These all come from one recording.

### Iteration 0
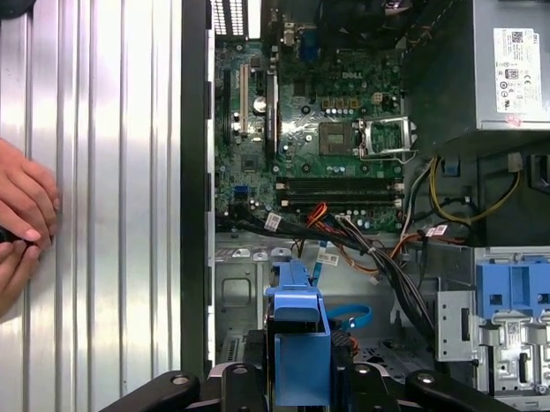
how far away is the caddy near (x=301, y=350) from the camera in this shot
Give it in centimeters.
12.9 cm
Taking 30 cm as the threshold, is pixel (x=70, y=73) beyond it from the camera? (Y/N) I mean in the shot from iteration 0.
Y
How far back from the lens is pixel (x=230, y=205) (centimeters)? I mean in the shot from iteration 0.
41.5 cm

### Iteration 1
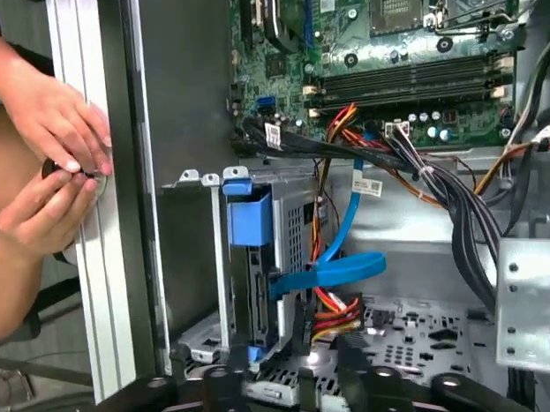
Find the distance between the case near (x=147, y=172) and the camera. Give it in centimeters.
22.4 cm
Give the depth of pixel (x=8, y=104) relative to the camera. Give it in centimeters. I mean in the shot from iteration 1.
44.4 cm
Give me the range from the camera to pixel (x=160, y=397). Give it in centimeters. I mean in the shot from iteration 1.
9.5 cm
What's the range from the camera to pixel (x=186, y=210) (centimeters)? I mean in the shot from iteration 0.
27.7 cm
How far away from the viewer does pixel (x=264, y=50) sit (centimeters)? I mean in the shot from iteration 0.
44.7 cm
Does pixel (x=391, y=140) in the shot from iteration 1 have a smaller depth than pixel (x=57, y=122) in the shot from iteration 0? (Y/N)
Y
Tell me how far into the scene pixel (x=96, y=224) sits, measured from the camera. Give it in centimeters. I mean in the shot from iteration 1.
48.6 cm
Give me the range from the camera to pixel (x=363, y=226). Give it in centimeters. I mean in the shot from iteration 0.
43.9 cm
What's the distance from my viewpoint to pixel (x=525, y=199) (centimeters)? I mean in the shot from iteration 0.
37.7 cm
